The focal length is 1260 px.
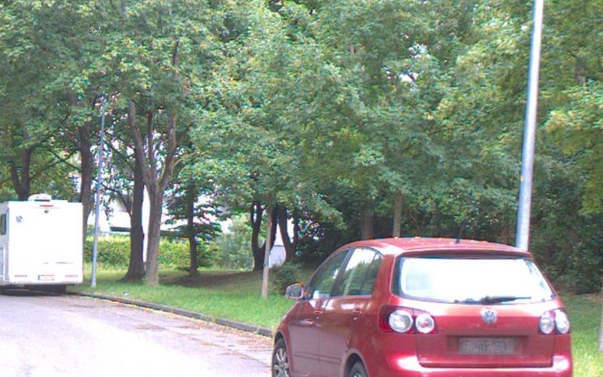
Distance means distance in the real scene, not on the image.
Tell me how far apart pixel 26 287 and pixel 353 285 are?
3025 centimetres

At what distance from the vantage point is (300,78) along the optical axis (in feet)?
68.8

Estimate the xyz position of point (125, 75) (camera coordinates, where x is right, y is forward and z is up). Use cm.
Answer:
(-473, 3373, 292)

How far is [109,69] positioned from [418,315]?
2464cm

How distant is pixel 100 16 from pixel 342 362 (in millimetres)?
29798

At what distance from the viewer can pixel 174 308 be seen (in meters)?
28.7

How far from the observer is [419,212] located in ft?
138

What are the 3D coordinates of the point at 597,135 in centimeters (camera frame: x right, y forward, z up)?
(378, 1663, 64)

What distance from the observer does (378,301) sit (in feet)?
33.4

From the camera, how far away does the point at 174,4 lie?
34.0 m

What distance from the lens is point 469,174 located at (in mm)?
22648

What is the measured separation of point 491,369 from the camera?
31.7 ft

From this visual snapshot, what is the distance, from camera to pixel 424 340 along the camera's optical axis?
972 centimetres

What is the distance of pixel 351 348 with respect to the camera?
10.4 meters

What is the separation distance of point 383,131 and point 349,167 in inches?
42.5

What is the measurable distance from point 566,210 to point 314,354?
21345 millimetres

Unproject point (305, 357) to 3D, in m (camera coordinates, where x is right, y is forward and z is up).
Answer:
(0.04, 11.86, -1.52)
